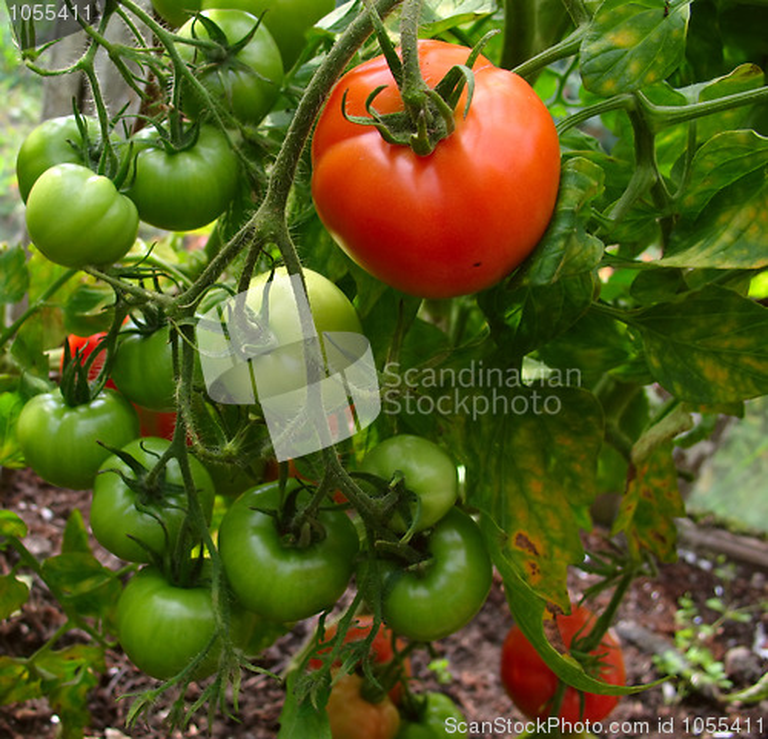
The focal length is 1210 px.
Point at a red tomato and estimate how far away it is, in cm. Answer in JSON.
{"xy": [444, 186], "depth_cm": 40.2}
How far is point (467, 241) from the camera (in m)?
0.41
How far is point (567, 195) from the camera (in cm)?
42.1
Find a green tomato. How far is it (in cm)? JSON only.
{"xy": [272, 337], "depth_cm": 42.1}
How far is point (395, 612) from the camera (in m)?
0.46
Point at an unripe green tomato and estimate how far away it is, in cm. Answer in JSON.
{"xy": [174, 626], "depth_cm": 44.5}
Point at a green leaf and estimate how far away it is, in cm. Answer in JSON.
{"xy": [533, 475], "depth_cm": 53.0}
